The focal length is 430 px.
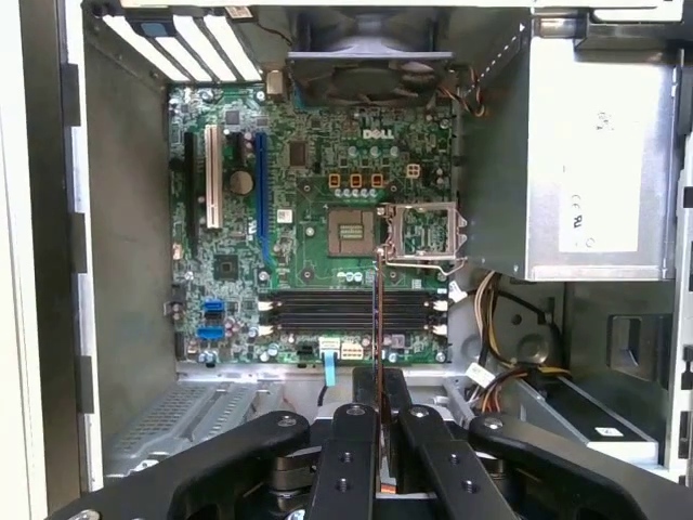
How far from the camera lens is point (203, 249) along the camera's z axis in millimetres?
378

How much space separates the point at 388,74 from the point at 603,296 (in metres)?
0.225

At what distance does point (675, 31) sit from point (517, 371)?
23.9 cm

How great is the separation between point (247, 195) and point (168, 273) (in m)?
0.097

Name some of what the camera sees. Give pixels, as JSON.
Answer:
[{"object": "ram", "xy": [379, 326]}]

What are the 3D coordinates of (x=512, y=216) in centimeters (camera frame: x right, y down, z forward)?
(9.7, -2.9, 25.1)

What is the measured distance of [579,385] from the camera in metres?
0.347

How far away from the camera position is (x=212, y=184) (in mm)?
361

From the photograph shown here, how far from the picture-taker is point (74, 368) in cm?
22.7

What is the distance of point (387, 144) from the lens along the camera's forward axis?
368mm

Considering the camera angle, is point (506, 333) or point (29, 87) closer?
point (29, 87)

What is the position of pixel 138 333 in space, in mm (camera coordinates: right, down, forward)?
(-159, 52, 323)

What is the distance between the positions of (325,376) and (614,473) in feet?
0.994

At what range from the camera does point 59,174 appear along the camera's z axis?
216 mm

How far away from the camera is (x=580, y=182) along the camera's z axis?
0.753 feet

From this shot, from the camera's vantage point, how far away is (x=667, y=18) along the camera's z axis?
0.689 ft

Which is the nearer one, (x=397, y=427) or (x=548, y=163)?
(x=397, y=427)

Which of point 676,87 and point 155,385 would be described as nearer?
point 676,87
